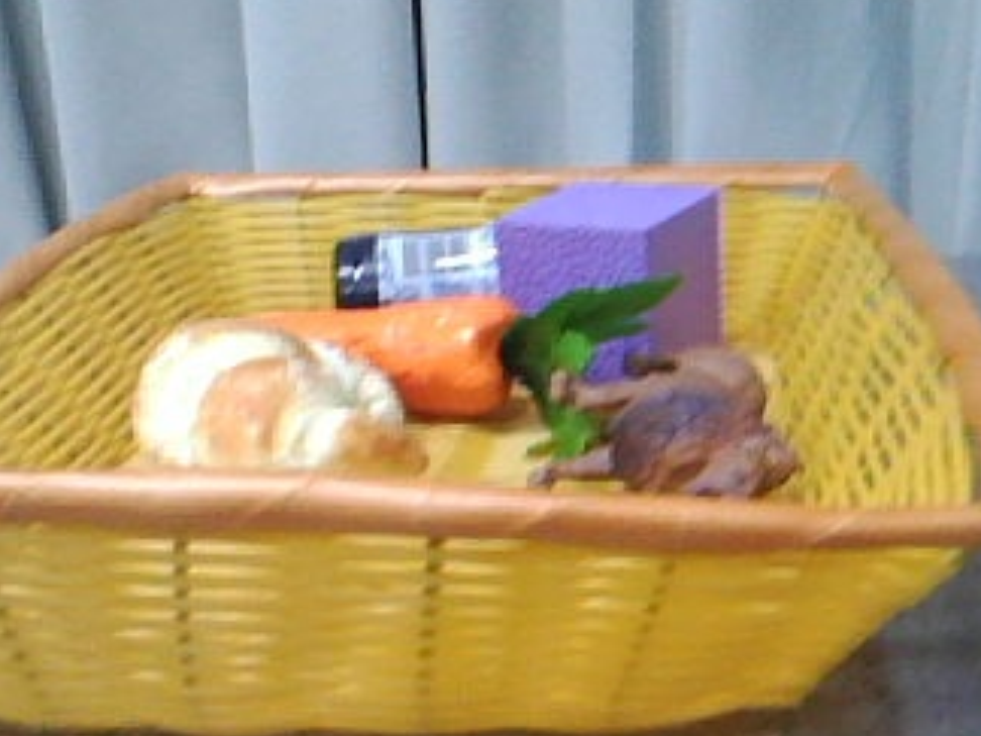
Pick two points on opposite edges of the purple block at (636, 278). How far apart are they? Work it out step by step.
Actual size ~ 8.1 cm
Opposite edges: (501, 282), (719, 277)
Size in the image = sqrt((719 - 501)**2 + (282 - 277)**2) = 218 px
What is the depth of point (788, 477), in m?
0.399
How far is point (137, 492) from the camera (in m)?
0.253
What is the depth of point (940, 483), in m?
0.292
